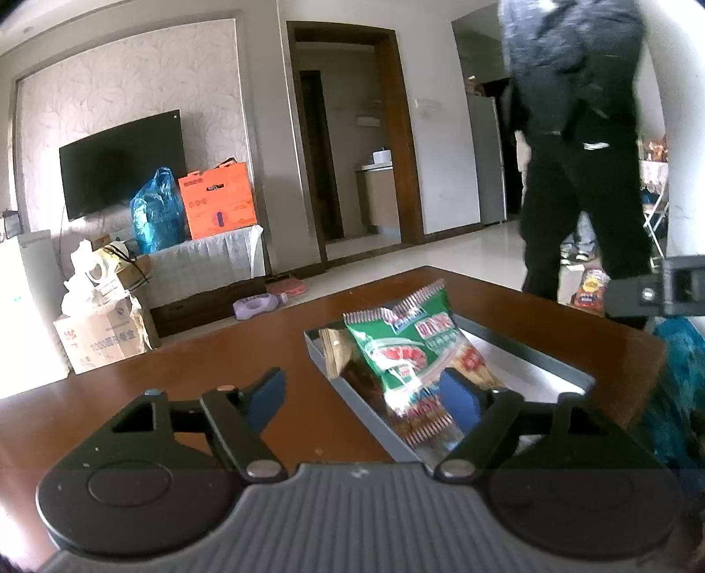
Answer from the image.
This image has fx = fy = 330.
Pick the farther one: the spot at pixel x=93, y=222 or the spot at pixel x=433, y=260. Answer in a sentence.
The spot at pixel x=433, y=260 sits farther back.
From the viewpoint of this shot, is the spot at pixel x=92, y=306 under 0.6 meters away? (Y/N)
N
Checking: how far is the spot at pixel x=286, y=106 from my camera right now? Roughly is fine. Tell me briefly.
About 2.1 meters.
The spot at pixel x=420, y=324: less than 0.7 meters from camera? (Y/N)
Y
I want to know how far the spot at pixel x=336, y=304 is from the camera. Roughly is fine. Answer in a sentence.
Its depth is about 0.6 meters.
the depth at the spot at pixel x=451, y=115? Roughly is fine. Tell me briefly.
Estimated at 2.9 meters.
